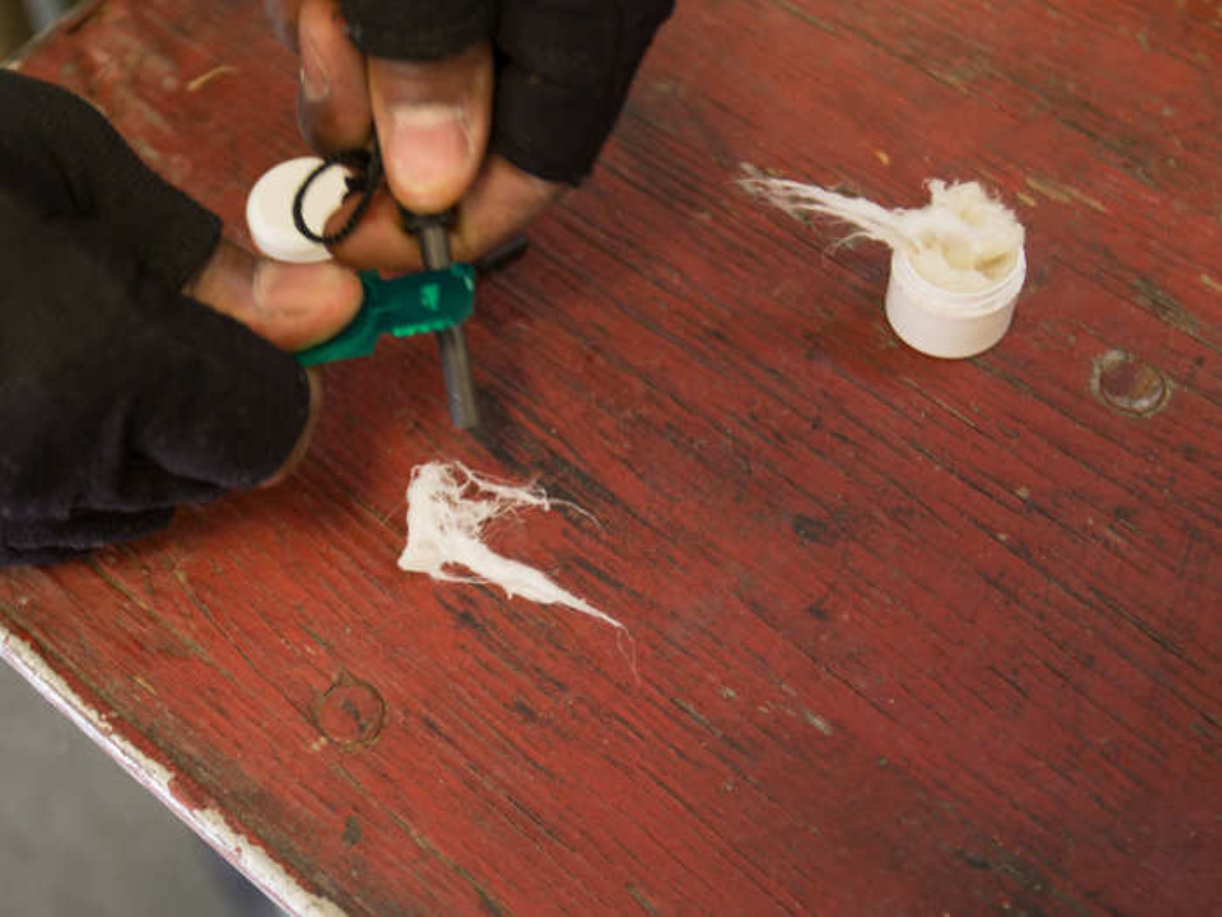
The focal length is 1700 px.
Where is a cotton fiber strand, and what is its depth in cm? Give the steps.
Position in the image: (924, 233)
Opposite edges: (739, 180), (1018, 250)
Size in the image = sqrt((1018 - 739)^2 + (250 - 180)^2) = 288 px
Physical size: about 6.4 cm
Distance from the camera = focal length * physical size / size in the image = 1700 * 6.4 / 288 = 37.8 cm
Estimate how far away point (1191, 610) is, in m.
0.35
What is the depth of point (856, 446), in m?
0.37
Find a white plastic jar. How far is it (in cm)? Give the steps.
Position in the image: (950, 310)
Opposite edges: (887, 310), (1013, 311)
Size in the image = sqrt((1013 - 887)^2 + (311 - 310)^2) = 126 px
Physical size: about 2.7 cm
Distance from the camera = focal length * physical size / size in the image = 1700 * 2.7 / 126 = 36.4 cm
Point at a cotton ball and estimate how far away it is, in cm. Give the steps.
Position in the image: (461, 531)
Opposite edges: (409, 486), (622, 627)
Size in the image = sqrt((622 - 409)^2 + (627 - 486)^2) = 255 px
Physical size: about 5.4 cm
Distance from the camera = focal length * physical size / size in the image = 1700 * 5.4 / 255 = 36.0 cm
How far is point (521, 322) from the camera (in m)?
0.39
